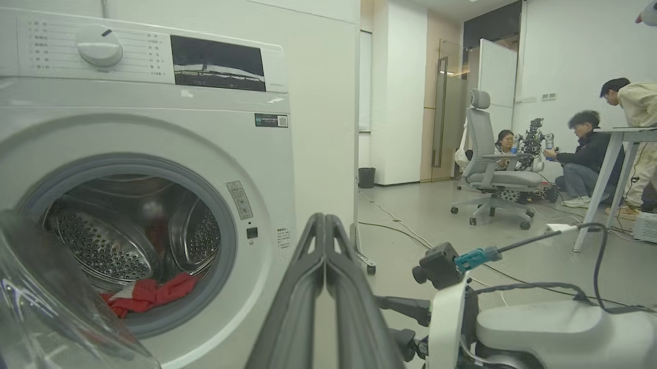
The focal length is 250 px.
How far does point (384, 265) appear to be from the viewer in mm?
1342

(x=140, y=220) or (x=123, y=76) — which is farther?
(x=140, y=220)

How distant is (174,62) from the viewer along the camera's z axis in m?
0.39

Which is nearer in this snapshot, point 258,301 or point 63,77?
point 63,77

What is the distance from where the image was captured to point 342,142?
1175mm

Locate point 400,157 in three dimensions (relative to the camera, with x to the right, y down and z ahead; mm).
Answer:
(1070, -313, 3694)

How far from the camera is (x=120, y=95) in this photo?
356mm

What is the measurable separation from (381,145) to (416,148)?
0.59 meters

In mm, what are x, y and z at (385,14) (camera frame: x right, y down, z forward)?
(768, -2191, 3303)

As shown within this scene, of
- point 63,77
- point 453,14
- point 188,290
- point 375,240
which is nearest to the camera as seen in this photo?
point 63,77

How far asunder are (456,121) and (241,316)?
4.36 m

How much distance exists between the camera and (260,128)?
1.505 feet

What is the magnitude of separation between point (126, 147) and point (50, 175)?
3.89 inches

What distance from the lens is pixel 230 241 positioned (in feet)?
1.53

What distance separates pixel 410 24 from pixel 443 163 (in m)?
2.12

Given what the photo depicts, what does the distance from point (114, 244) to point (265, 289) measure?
426 millimetres

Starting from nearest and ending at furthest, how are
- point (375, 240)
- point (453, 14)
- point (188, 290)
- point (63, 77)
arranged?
point (63, 77), point (188, 290), point (375, 240), point (453, 14)

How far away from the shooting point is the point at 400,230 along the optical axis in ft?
6.16

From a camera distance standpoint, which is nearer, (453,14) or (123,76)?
(123,76)

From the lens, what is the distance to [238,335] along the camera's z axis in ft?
1.57

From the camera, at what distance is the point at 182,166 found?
1.359ft

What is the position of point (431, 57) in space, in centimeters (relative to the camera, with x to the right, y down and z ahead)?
(153.4, -178.0, 366.4)

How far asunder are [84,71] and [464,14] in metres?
4.79
